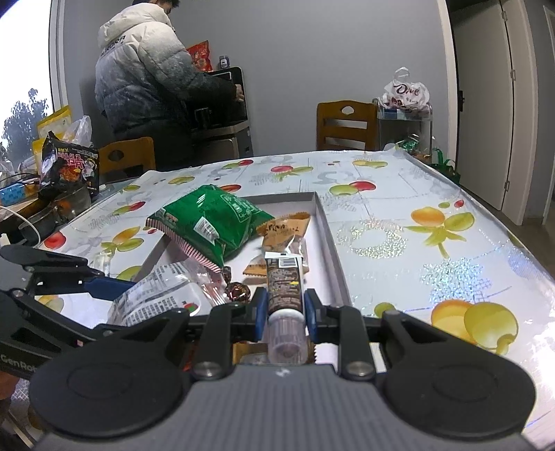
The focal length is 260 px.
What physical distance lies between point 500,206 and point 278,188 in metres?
2.343

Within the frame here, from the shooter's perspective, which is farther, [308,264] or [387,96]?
[387,96]

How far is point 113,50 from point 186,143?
567 millimetres

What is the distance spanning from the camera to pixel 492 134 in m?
1.623

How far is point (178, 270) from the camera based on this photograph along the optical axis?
17.7 centimetres

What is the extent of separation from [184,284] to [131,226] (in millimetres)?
357

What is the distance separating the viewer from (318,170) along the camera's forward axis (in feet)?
1.935

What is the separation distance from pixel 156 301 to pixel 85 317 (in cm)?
17.1

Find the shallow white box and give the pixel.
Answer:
(323, 223)

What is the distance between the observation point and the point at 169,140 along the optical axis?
93.7 cm

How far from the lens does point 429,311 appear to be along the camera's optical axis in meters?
0.193

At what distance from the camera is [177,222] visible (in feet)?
0.879

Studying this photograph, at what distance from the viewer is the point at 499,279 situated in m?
0.194

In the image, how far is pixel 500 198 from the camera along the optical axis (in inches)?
67.31

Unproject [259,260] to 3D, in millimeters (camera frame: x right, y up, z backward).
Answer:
(-24, -29, -269)

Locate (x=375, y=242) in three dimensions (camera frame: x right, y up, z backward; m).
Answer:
(0.113, -0.012, -0.300)

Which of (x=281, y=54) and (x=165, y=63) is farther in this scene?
(x=281, y=54)

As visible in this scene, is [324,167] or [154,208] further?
[324,167]
